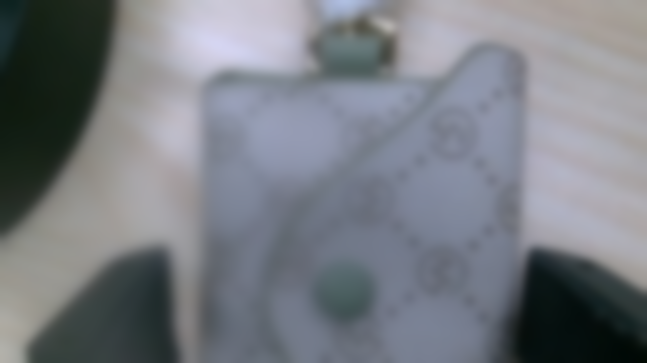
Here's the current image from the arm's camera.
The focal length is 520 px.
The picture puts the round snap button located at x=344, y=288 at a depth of 3.5 inches.
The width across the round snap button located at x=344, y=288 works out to 0.4 inches.
